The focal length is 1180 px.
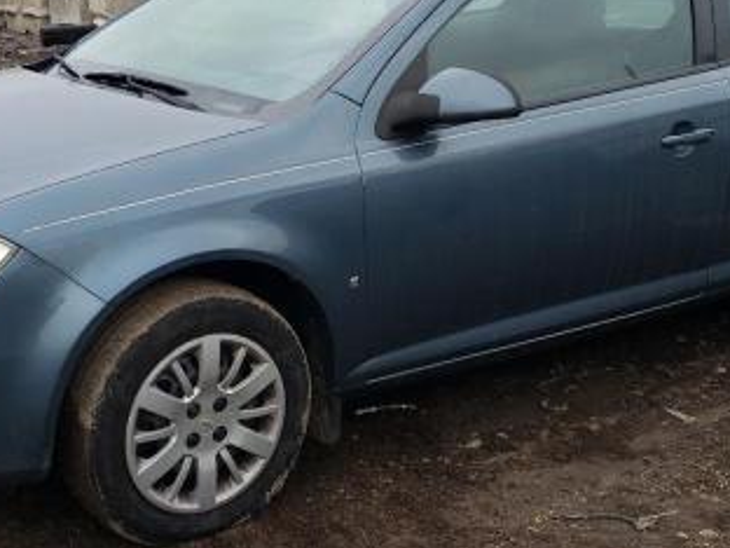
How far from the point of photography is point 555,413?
3.98m

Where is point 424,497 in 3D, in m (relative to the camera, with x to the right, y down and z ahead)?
(0.17, 0.63, 3.37)

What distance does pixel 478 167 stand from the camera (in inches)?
132

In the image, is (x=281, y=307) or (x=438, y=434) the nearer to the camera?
(x=281, y=307)

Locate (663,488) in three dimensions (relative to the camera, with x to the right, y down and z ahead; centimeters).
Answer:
(87, 62, 349)

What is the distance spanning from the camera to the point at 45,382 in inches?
106

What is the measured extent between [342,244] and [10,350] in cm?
93

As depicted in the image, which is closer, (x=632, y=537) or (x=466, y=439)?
(x=632, y=537)

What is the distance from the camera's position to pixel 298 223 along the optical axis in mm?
3044

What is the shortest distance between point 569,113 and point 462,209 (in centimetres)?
54

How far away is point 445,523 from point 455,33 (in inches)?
55.0

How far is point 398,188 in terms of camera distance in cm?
322

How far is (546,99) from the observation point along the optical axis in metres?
3.59

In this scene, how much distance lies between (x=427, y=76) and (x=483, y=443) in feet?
3.87

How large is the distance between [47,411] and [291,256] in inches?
28.6

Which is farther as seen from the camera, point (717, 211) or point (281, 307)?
point (717, 211)

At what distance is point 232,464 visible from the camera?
3059mm

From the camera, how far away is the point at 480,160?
3.37 meters

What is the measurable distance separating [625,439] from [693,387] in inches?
22.3

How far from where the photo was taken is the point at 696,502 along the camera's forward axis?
341 cm

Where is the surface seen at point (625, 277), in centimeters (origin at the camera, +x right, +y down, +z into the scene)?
(84, 1, 385)
